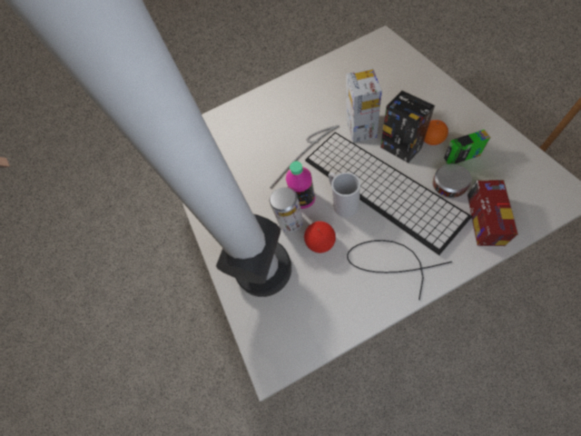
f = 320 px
Could you estimate how far the mug at [345, 187] is from the camera?

81.5cm

If I'm looking through this camera, how far away is the point at [275, 208]?

72.9cm

In terms of distance from the camera, does the point at [93, 34] exceed the point at [451, 203]? Return a boolean.

false

Report the depth difference of the point at [460, 355] with respect to the box at [406, 125].

40.3cm

I need to know: is the point at [290, 274] over 42cm from the camera? Return a boolean.

true

Need the closer of the point at [202, 203] and the point at [453, 351] to the camera.

the point at [202, 203]

